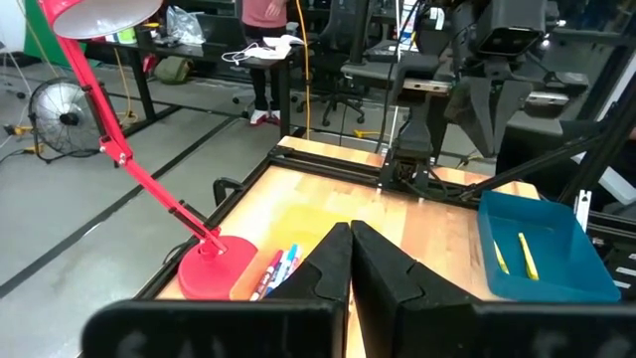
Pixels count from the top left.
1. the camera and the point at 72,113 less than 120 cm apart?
No
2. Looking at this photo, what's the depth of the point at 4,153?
250.5 cm
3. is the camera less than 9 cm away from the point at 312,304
Yes
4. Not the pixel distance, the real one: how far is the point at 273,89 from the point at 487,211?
279.7 cm
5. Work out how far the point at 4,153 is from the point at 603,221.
362.0 cm
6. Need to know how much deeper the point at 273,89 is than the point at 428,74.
283.8 cm
